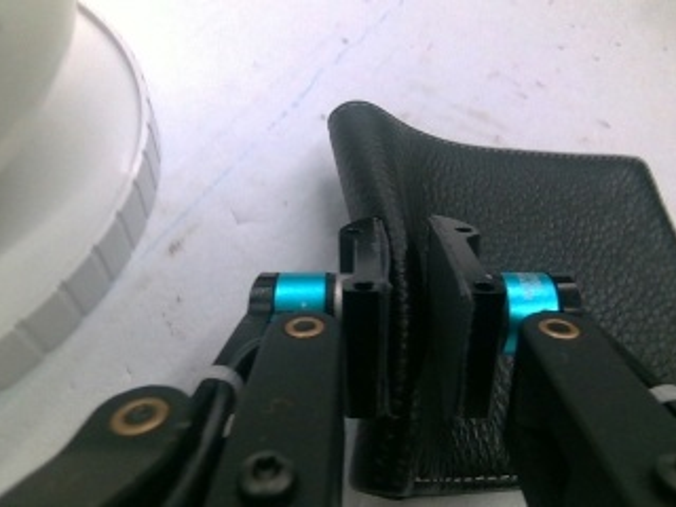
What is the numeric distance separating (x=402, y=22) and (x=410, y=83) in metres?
0.044

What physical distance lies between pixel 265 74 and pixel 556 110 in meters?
0.122

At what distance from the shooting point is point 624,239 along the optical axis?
0.424 feet

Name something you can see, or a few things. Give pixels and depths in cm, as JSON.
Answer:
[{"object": "wallet", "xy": [552, 212], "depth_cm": 13.1}]

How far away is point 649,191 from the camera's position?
0.478 feet

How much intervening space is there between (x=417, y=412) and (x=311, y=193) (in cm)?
7.6

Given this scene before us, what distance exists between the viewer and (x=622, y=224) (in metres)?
0.133

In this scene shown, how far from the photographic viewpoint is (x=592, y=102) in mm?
199

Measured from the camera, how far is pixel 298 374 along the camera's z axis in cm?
6.1

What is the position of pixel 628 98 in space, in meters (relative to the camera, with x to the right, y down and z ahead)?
(0.137, -0.073, 0.207)

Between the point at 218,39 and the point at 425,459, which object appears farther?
the point at 218,39

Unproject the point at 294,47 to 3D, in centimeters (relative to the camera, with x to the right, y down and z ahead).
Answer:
(-1.7, -8.1, 18.0)

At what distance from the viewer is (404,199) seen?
0.113 meters

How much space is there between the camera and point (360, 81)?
176 millimetres

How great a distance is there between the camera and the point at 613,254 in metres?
0.125

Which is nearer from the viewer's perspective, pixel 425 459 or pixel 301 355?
pixel 301 355

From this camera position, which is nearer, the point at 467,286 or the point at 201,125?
the point at 467,286

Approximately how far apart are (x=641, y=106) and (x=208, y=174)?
0.197 metres
